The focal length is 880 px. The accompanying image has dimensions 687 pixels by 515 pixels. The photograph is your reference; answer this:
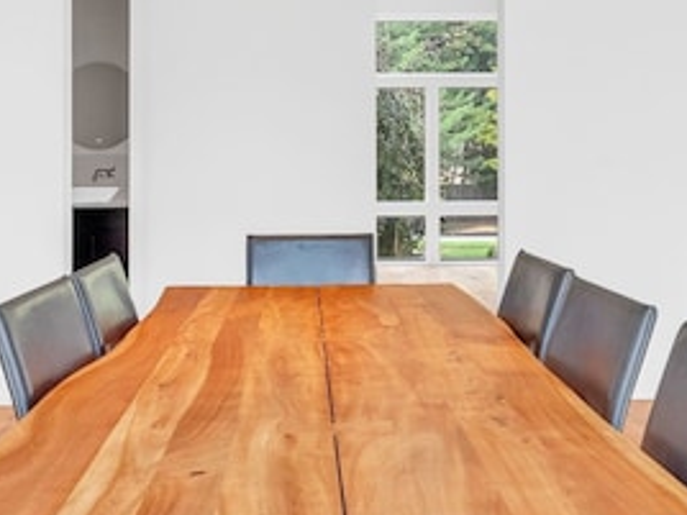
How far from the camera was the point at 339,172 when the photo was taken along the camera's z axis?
5222 millimetres

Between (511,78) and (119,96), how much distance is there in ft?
9.57

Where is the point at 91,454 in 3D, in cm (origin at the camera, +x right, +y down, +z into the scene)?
(-34, 26, 122)

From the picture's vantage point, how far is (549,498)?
1.08 metres

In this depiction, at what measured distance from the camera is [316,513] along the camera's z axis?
40.6 inches

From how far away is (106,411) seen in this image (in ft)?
4.65

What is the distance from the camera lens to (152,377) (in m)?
1.62

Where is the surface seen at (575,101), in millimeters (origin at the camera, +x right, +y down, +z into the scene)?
(992, -676, 3760)

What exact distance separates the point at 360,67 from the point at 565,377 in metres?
3.60

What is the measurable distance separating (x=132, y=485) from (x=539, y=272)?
4.62 ft

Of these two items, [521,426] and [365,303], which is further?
[365,303]

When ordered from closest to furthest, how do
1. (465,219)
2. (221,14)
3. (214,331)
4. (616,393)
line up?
1. (616,393)
2. (214,331)
3. (221,14)
4. (465,219)

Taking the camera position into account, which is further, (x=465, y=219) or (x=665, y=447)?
(x=465, y=219)

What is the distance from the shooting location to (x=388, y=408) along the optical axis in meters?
1.45

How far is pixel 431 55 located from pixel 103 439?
21.7 feet

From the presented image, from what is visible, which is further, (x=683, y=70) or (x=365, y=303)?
(x=683, y=70)

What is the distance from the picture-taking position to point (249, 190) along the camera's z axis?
5192 mm

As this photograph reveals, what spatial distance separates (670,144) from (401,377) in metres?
2.62

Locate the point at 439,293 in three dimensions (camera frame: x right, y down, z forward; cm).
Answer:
(28, 10, 261)

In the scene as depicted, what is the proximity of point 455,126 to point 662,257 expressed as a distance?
3812 mm

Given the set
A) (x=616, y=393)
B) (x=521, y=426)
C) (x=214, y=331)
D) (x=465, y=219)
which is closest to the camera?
(x=521, y=426)

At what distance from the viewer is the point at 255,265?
3.21 metres

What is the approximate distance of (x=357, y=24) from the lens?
16.9ft
